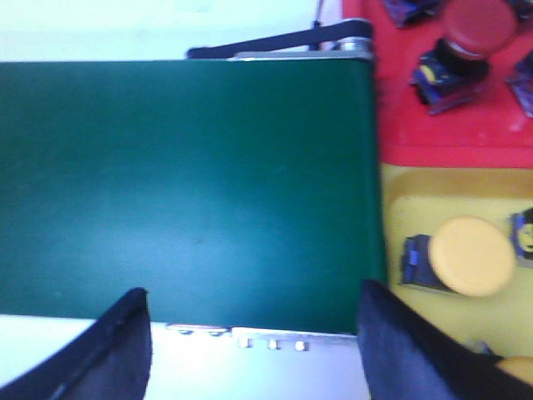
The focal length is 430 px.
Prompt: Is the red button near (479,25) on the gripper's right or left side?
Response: Right.

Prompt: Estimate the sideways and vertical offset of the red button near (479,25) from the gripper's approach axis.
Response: 4.7 inches right, then 3.0 inches up.

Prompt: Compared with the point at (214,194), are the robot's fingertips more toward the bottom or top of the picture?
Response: Bottom.

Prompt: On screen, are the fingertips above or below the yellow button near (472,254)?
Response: Below.

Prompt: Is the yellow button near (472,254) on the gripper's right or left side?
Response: Right.

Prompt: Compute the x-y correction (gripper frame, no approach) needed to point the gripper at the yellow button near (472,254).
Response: 4.0 inches right, then 1.0 inches down.

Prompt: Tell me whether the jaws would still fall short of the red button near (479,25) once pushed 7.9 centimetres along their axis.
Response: Yes.

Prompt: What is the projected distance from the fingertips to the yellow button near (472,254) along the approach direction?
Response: About 3.4 inches.

